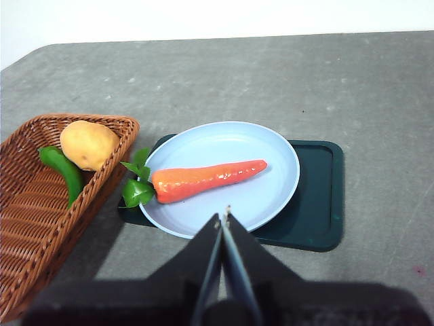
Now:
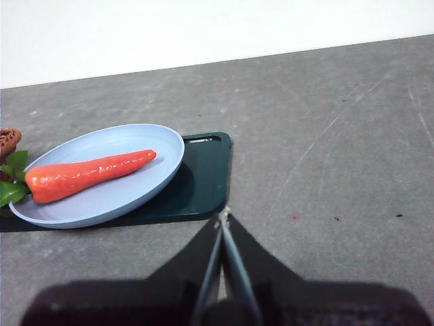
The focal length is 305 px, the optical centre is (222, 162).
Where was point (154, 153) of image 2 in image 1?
[266, 164]
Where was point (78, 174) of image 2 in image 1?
[197, 182]
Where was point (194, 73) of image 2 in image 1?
[293, 47]
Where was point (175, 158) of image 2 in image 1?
[285, 171]
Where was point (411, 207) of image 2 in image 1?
out of view
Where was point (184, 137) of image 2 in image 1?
[292, 142]
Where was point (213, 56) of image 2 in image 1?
[314, 27]
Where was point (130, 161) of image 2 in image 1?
[244, 171]
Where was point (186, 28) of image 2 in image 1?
out of view
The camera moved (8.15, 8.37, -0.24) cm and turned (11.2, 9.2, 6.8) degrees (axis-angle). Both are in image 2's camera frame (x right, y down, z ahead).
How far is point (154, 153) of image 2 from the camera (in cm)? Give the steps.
In image 1: (266, 164)
Lens distortion: small
With the camera's turn undone = (266, 164) rotated by (-11.2, -9.2, -6.8) degrees = (221, 222)
Parallax in y = 222 - 153 = 69 px
Pixels from centre = 222 - 162 = 60 px
Depth = (focal length · move down - pixels from centre · move ahead) / parallax = (305 · 8.37 - 60 · (-0.24)) / 69 = (2552.85 - (-14.4)) / 69 = 2567.25 / 69 = 37.2 cm
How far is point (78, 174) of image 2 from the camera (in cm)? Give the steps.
In image 1: (197, 182)
Lens distortion: small
With the camera's turn undone = (197, 182) rotated by (-11.2, -9.2, -6.8) degrees = (151, 251)
Parallax in y = 251 - 174 = 77 px
Pixels from centre = 251 - 162 = 89 px
Depth = (focal length · move down - pixels from centre · move ahead) / parallax = (305 · 8.37 - 89 · (-0.24)) / 77 = (2552.85 - (-21.36)) / 77 = 2574.21 / 77 = 33.4 cm
